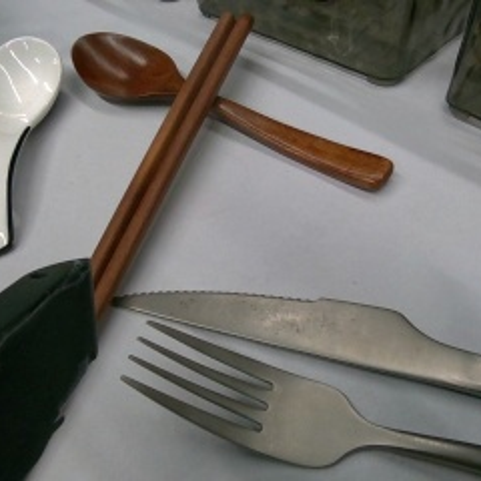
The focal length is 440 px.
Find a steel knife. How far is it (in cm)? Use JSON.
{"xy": [359, 335], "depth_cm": 13.2}
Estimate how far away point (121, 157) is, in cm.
19.9
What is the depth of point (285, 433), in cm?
11.7
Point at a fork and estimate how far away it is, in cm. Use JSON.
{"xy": [303, 427], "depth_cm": 11.7}
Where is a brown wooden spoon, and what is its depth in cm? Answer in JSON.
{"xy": [129, 73], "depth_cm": 21.7}
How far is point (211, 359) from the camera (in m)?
0.133
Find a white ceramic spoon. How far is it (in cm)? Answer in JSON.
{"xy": [21, 77], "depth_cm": 22.2}
